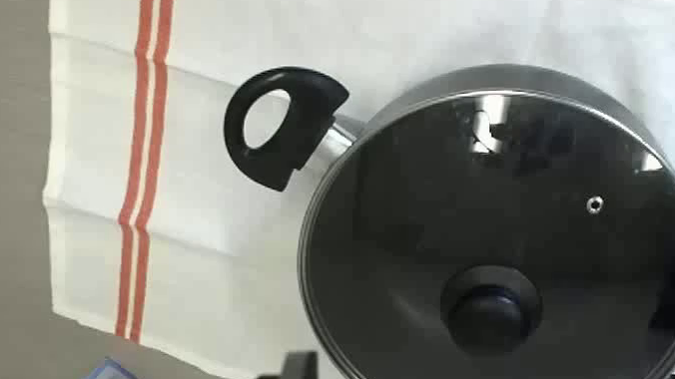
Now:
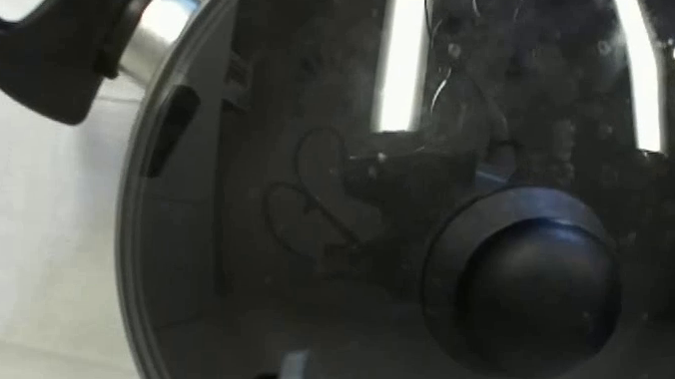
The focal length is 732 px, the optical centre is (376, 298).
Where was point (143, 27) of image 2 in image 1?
[321, 145]
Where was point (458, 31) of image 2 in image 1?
[471, 186]
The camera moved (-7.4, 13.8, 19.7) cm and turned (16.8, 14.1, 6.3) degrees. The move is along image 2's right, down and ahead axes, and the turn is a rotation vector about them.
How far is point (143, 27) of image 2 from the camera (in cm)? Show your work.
Same point in image 1: (321, 145)
Lens distortion: small
Without the rotation = (321, 145) rotated by (-16.8, -14.1, -6.3) degrees = (129, 378)
Parallax in y = 378 - 27 = 351 px
Pixels from centre = 378 - 298 = 80 px
Depth = (focal length * move down - pixels from centre * move ahead) / parallax = (732 * 13.8 - 80 * 19.7) / 351 = (10101.6 - 1576) / 351 = 8525.6 / 351 = 24.3 cm
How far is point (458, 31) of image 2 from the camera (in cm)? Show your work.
Same point in image 1: (471, 186)
Lens distortion: small
Without the rotation = (471, 186) rotated by (-16.8, -14.1, -6.3) degrees = (288, 403)
Parallax in y = 403 - 31 = 372 px
Pixels from centre = 403 - 298 = 105 px
Depth = (focal length * move down - pixels from centre * move ahead) / parallax = (732 * 13.8 - 105 * 19.7) / 372 = (10101.6 - 2068.5) / 372 = 8033.1 / 372 = 21.6 cm
